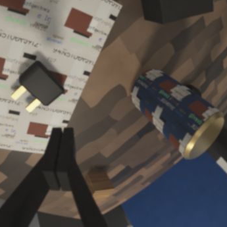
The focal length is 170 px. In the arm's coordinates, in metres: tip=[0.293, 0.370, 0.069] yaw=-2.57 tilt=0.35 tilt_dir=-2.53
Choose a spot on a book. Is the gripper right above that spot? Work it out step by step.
Book: at (12, 43)
Where the gripper would land: (50, 94)
Gap right in the image ≈ -0.031 m
Gap up in the image ≈ 0.054 m
Image right, in the arm's axes = (cos(yaw), sin(yaw)) = (cos(-2.57), sin(-2.57)) = (-0.841, -0.541)
Image up, in the arm's axes = (-sin(yaw), cos(yaw)) = (0.541, -0.841)
Move = gap right × image right + gap up × image up = -0.031 × (-0.841, -0.541) + 0.054 × (0.541, -0.841) = (0.055, -0.029) m
New position = tip + move = (0.293, 0.370) + (0.055, -0.029) = (0.348, 0.341) m
Length of the move = √(0.055² + (-0.029)²) = 0.062 m
Lined up (within 0.02 m)? 0.062 ≥ 0.02, so no
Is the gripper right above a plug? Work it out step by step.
Plug: at (39, 85)
Where the gripper would land: (50, 94)
Gap right in the image ≈ -0.010 m
Gap up in the image ≈ 0.011 m
Image right, in the arm's axes = (cos(yaw), sin(yaw)) = (cos(-2.57), sin(-2.57)) = (-0.841, -0.541)
Image up, in the arm's axes = (-sin(yaw), cos(yaw)) = (0.541, -0.841)
Move = gap right × image right + gap up × image up = -0.010 × (-0.841, -0.541) + 0.011 × (0.541, -0.841) = (0.014, -0.004) m
New position = tip + move = (0.293, 0.370) + (0.014, -0.004) = (0.307, 0.366) m
Length of the move = √(0.014² + (-0.004)²) = 0.015 m
Lined up (within 0.02 m)? 0.015 < 0.02, so yes
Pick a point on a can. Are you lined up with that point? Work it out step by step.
Can: at (177, 112)
Where the gripper would land: (50, 94)
Gap right in the image ≈ 0.117 m
Gap up in the image ≈ -0.014 m
Image right, in the arm's axes = (cos(yaw), sin(yaw)) = (cos(-2.57), sin(-2.57)) = (-0.841, -0.541)
Image up, in the arm's axes = (-sin(yaw), cos(yaw)) = (0.541, -0.841)
Move = gap right × image right + gap up × image up = 0.117 × (-0.841, -0.541) + (-0.014) × (0.541, -0.841) = (-0.106, -0.052) m
New position = tip + move = (0.293, 0.370) + (-0.106, -0.052) = (0.187, 0.318) m
Length of the move = √((-0.106)² + (-0.052)²) = 0.118 m
Lined up (within 0.02 m)? 0.118 ≥ 0.02, so no
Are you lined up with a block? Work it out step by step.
Block: at (99, 185)
Where the gripper would land: (50, 94)
Gap right in the image ≈ 0.056 m
Gap up in the image ≈ -0.206 m
Image right, in the arm's axes = (cos(yaw), sin(yaw)) = (cos(-2.57), sin(-2.57)) = (-0.841, -0.541)
Image up, in the arm's axes = (-sin(yaw), cos(yaw)) = (0.541, -0.841)
Move = gap right × image right + gap up × image up = 0.056 × (-0.841, -0.541) + (-0.206) × (0.541, -0.841) = (-0.159, 0.143) m
New position = tip + move = (0.293, 0.370) + (-0.159, 0.143) = (0.134, 0.513) m
Length of the move = √((-0.159)² + 0.143²) = 0.214 m
Lined up (within 0.02 m)? 0.214 ≥ 0.02, so no
